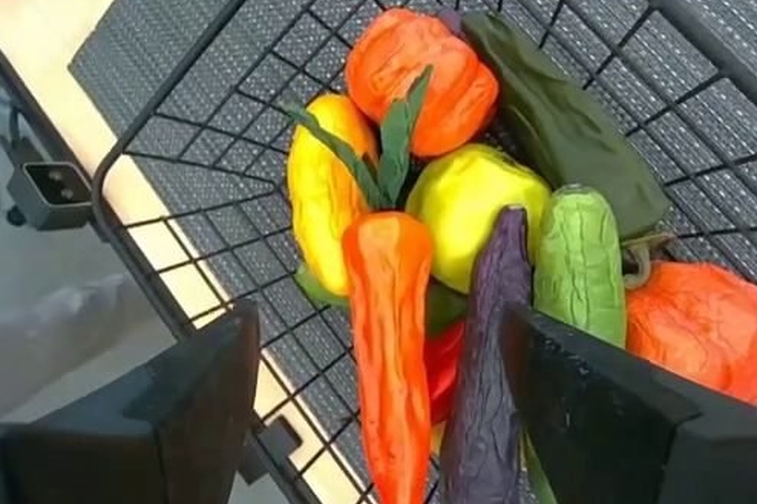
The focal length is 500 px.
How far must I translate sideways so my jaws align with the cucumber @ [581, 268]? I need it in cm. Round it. Right: 8 centimetres
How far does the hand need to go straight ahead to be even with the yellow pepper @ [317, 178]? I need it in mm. 153 millimetres
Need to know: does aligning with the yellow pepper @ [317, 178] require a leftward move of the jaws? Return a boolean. True
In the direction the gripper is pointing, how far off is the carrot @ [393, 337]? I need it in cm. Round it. 9 centimetres
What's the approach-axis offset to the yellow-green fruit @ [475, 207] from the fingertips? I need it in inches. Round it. 5 inches
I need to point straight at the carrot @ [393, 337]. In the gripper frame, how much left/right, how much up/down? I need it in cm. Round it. Right: 1 centimetre / down: 6 centimetres
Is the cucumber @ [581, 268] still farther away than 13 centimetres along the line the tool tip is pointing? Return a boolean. False
